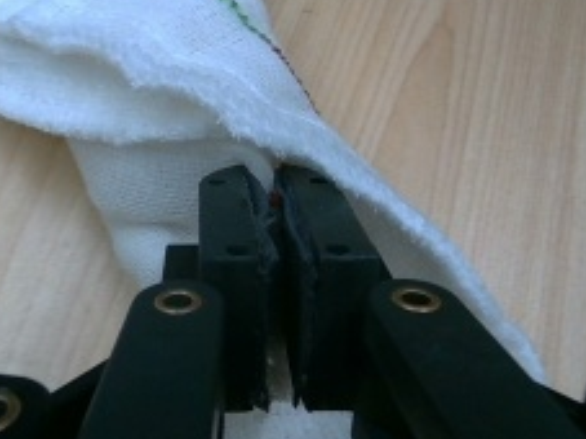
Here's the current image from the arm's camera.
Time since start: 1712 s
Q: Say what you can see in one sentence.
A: My black gripper fingers are over a folded white cloth on a light wood-grain surface.
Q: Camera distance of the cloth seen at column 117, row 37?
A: That's 9.5 centimeters.
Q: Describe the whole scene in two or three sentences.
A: A white, fuzzy-edged cloth lies folded on a pale wood-grain surface, with a thin line of green and dark stitching near the top. My two black gripper fingers reach in from the bottom of the view, close together, with their tips against the cloth. Brass-coloured rings are visible on the gripper's linkages.
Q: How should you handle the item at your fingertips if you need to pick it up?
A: I should pinch a fold of the cloth between my fingers and lift slowly so it doesn't slip or snag.
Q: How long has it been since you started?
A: It has been 1712 seconds since I started.
